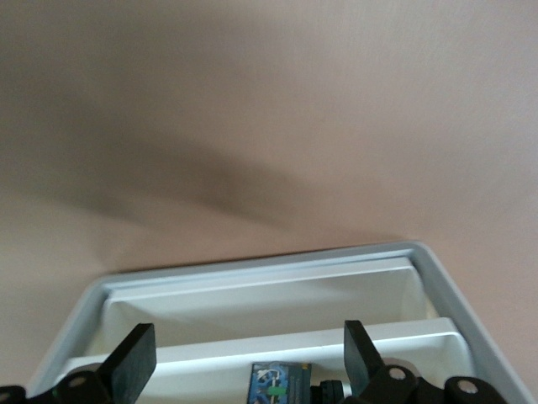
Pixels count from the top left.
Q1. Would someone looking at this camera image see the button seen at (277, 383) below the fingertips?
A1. Yes.

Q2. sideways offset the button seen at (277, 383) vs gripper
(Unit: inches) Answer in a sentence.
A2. The off-center distance of the button seen at (277, 383) from the gripper centerline is 0.6 in to the right.

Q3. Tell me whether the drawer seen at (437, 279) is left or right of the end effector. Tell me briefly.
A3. The drawer seen at (437, 279) lies to the gripper's right.

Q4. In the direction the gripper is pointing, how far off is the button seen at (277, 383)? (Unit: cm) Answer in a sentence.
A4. The gripper's remaining advance to be level with the button seen at (277, 383) is 4.1 cm.

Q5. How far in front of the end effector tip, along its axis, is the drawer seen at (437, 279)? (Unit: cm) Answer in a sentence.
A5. Ignoring sideways offset, the drawer seen at (437, 279) is ahead of the fingertips along the approach axis by 7.3 cm.

